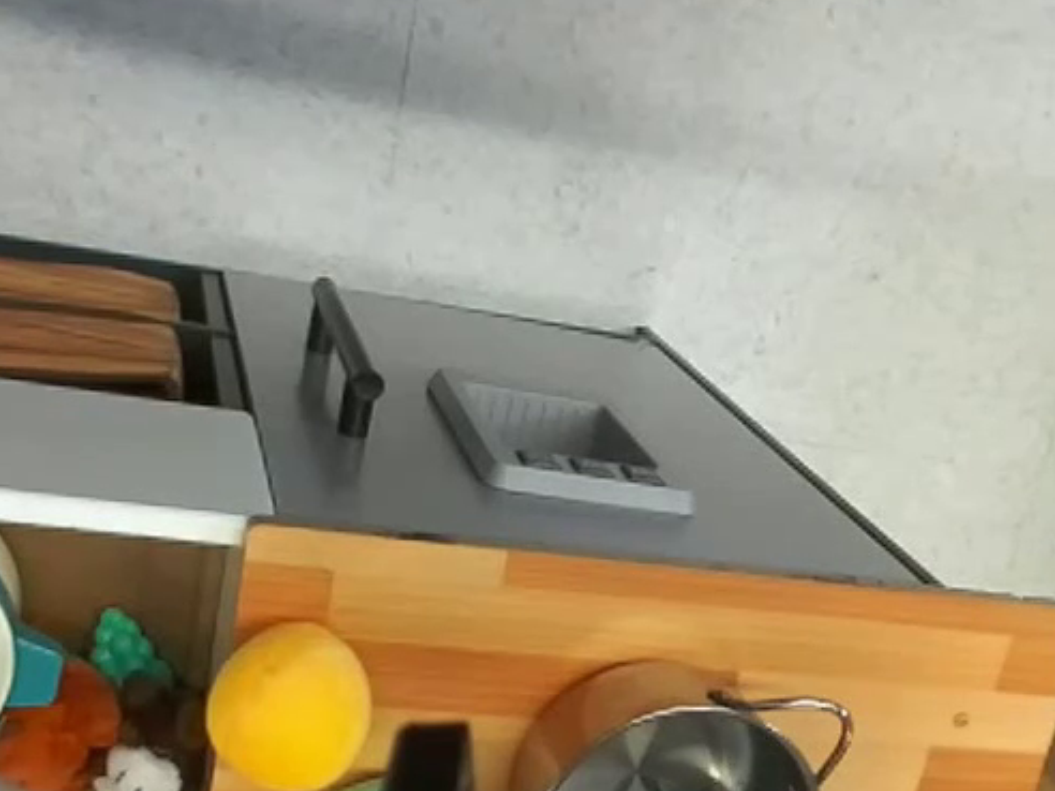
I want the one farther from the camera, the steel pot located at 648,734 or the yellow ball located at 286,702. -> steel pot
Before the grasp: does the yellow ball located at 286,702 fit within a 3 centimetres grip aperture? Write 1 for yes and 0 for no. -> 0
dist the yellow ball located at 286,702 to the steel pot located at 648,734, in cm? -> 18.1
